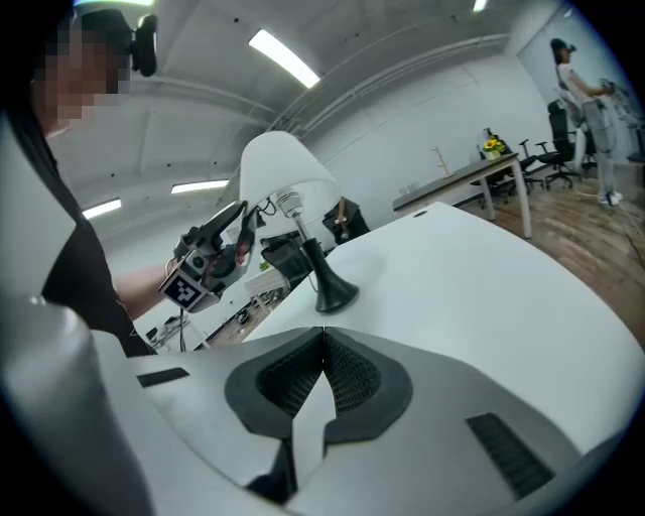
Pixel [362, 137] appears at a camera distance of 8.6 ft.
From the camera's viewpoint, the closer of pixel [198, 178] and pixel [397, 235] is pixel [397, 235].
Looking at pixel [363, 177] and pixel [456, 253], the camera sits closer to pixel [456, 253].
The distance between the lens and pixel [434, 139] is 6.5 ft.
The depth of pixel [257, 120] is 7.2 ft.
